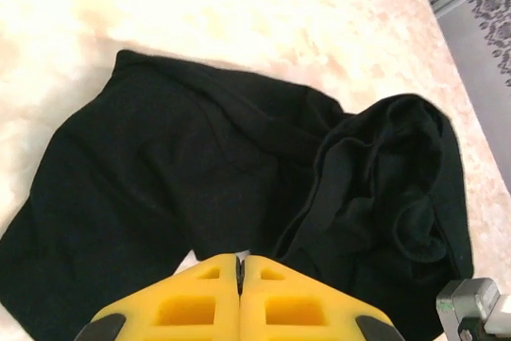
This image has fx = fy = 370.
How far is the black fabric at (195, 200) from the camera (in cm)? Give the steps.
Physical span ≈ 31.3 cm
Opposite edges: (24, 206), (463, 193)
Span in pixels = sqrt((463 - 24)^2 + (206 - 193)^2) = 439 px
Distance = focal length * physical span / span in pixels = 370 * 31.3 / 439 = 26.4 cm
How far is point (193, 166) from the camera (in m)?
0.259
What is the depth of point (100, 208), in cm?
23.3
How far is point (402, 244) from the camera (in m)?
0.272
